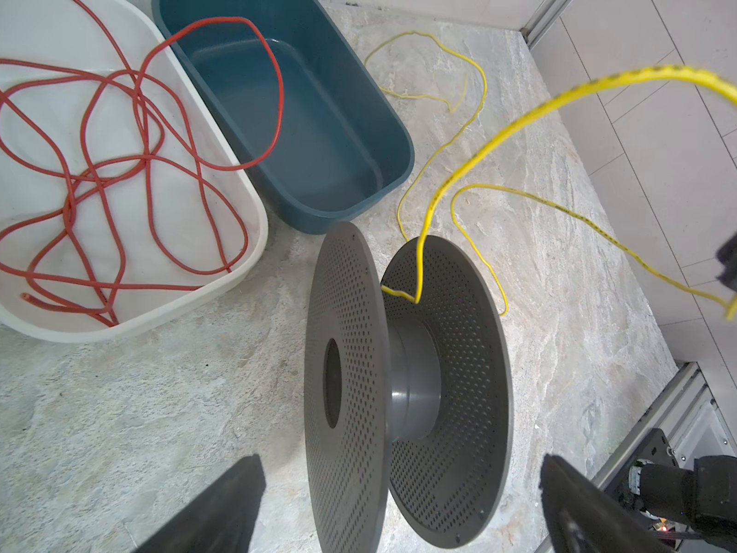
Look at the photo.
**I need to know whether the white tub at pixel (242,191) is less than 50 cm from the hand's fingertips. True or false?**
True.

**I need to know whether the dark blue tub at pixel (309,211) is less than 11 cm from the hand's fingertips. True or false?**
False.

